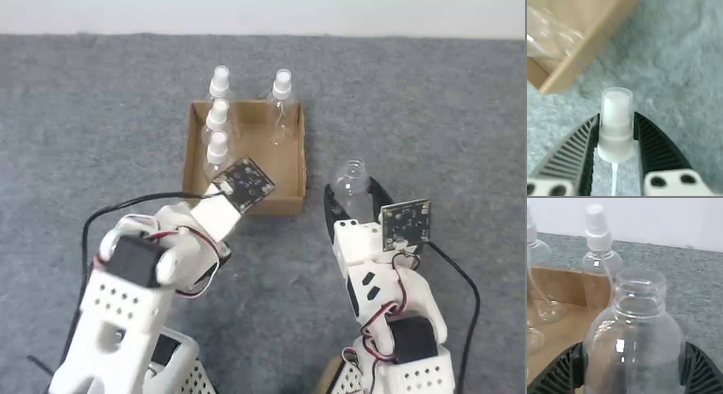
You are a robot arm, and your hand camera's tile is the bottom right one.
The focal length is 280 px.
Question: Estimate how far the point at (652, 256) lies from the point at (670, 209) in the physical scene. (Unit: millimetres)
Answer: 79 millimetres

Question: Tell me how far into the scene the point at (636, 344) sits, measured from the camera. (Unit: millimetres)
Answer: 114 millimetres

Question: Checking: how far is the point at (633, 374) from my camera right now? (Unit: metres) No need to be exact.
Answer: 0.11 metres

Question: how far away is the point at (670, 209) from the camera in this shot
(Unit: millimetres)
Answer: 441 millimetres

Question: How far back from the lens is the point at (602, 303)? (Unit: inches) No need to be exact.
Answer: 13 inches

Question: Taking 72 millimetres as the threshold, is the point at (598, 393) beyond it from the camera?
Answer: Yep

